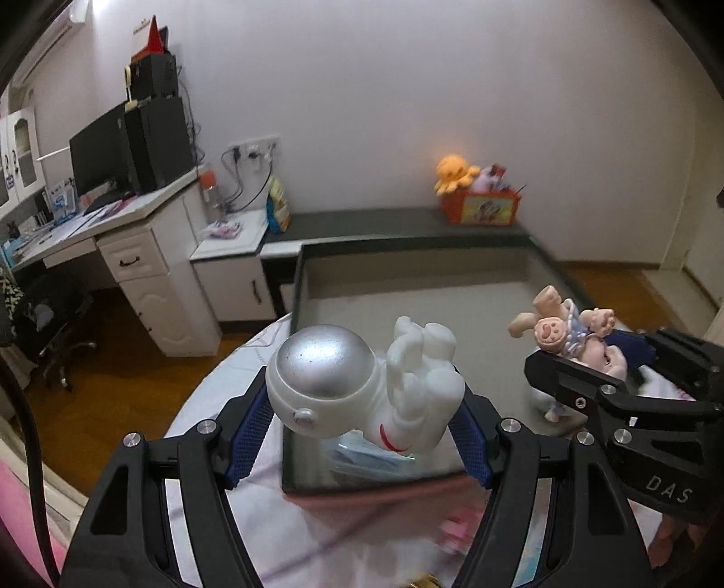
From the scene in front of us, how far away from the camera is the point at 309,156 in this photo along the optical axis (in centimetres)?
106.0

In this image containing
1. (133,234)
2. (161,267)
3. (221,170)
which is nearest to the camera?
(133,234)

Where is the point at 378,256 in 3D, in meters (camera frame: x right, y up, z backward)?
(0.023, 0.042, -0.280)

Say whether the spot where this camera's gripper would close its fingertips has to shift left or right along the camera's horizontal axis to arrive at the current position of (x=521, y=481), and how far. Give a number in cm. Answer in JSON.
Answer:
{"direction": "right", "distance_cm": 4.1}

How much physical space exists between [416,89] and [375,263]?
103.6 centimetres

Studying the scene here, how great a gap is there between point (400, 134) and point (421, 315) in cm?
103.5

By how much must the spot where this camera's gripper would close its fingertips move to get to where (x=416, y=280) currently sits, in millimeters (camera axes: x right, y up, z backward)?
(64, 54, -161)

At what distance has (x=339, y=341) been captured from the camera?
0.091 m

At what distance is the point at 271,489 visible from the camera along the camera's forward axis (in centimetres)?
14.5

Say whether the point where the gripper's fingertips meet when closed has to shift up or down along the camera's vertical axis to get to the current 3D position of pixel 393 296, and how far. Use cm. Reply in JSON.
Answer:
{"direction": "up", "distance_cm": 3.7}

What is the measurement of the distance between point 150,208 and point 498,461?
3.188 feet

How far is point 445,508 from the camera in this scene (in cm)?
13.2

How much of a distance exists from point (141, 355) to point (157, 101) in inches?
45.44

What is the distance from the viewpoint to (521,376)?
20.0cm

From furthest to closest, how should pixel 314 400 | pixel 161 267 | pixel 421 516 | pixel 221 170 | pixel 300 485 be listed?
pixel 221 170, pixel 161 267, pixel 421 516, pixel 300 485, pixel 314 400

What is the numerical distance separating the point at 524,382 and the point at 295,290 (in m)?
0.207

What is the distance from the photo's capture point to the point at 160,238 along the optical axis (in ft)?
2.422

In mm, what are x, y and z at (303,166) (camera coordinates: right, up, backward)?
(-222, 564, -1087)

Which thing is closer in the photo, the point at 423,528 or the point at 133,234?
the point at 423,528

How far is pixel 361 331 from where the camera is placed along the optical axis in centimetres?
25.1

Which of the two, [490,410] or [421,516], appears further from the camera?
[421,516]

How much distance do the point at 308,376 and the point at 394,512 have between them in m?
0.127

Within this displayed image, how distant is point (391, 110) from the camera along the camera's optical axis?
0.946 meters

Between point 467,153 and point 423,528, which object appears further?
point 467,153

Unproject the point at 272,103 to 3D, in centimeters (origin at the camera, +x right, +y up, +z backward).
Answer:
(-33.9, 78.9, -89.6)

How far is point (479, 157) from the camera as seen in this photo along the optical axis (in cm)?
107.0

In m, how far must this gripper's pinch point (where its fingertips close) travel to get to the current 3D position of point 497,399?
0.132
